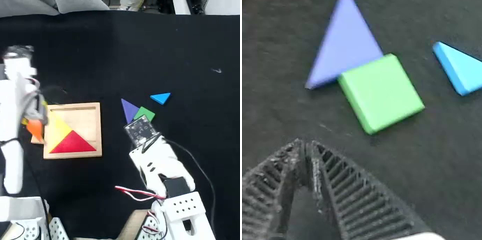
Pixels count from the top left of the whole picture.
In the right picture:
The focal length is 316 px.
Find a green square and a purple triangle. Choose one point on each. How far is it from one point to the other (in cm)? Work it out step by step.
Green square: pixel (381, 92), depth ≈ 17.2 cm
Purple triangle: pixel (344, 40), depth ≈ 17.8 cm
Gap across the image ≈ 3.6 cm
Depth gap = 17.8 - 17.2 = 0.6 cm
Straight-line distance = √(gap across the image² + depth gap²) = √(3.6² + 0.6²) = 3.6 cm
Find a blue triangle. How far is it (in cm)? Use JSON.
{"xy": [465, 70], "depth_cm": 19.4}
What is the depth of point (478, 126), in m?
0.192
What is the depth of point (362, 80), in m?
0.172
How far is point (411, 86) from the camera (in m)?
0.178
